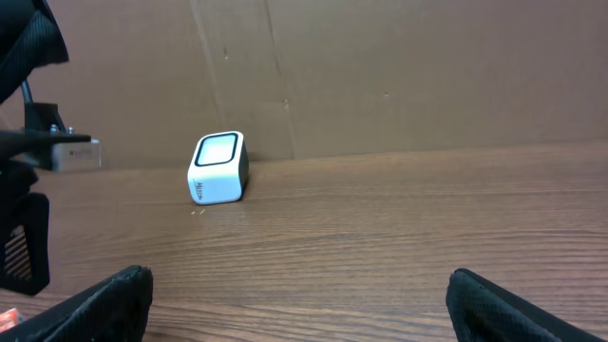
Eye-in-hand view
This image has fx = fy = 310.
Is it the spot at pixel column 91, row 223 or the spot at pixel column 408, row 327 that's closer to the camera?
spot at pixel column 408, row 327
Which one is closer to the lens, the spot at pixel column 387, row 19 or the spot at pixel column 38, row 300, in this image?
spot at pixel column 38, row 300
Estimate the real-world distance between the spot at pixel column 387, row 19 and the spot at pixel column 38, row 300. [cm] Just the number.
63.9
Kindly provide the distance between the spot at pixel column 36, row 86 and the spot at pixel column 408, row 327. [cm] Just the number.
92.0
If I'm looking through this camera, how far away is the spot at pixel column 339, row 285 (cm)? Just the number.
32.8
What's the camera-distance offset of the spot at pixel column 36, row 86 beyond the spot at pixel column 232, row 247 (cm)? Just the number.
31.0
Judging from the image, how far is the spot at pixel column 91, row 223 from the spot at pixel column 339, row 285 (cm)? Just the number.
45.9
